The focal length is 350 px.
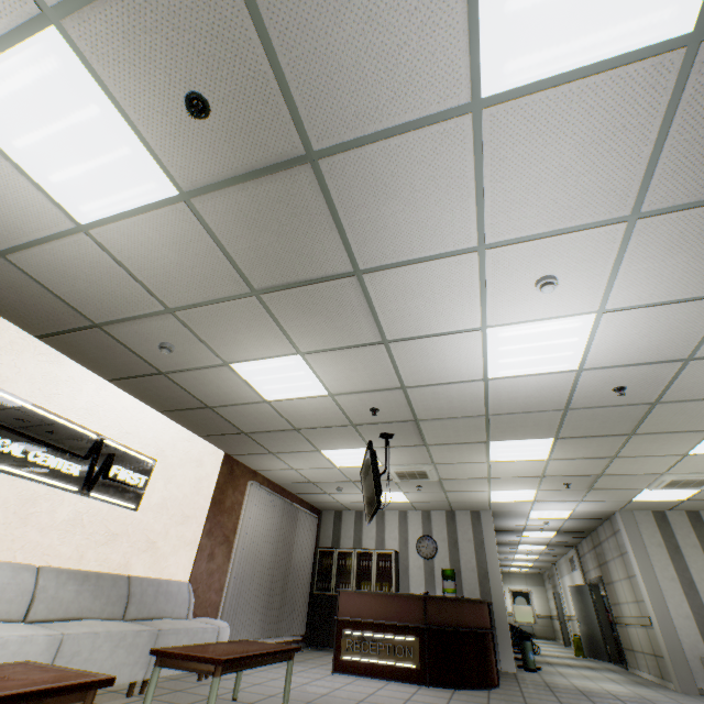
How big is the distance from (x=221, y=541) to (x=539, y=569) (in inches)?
829

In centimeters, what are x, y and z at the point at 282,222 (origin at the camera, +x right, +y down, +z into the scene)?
(-53, -98, 266)

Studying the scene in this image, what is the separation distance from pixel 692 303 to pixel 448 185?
2.51 m

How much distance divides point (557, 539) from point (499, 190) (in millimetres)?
14143

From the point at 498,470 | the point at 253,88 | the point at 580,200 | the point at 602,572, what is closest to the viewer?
the point at 253,88

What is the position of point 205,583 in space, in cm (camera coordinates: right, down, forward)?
(-257, 406, 617)

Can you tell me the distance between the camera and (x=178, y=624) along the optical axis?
4617mm

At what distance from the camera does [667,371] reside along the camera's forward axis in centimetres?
388

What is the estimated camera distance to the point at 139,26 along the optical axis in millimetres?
1782

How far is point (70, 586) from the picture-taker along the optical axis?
398cm

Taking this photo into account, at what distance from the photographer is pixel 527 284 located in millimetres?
2994

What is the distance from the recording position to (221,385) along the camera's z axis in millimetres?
4805

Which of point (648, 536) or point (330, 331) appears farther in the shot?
point (648, 536)

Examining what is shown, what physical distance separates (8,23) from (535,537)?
51.5ft

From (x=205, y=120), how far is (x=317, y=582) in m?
10.7

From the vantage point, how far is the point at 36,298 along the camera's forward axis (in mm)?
3566

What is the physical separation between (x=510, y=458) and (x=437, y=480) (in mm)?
1798

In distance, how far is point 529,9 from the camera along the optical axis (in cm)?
164

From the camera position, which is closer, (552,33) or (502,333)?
(552,33)

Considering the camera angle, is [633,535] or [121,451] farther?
[633,535]

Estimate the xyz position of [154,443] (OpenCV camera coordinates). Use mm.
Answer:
(-3116, 1449, 5555)

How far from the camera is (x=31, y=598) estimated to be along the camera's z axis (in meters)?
3.59

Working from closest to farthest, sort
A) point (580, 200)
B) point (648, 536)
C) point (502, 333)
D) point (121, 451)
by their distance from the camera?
point (580, 200) < point (502, 333) < point (121, 451) < point (648, 536)
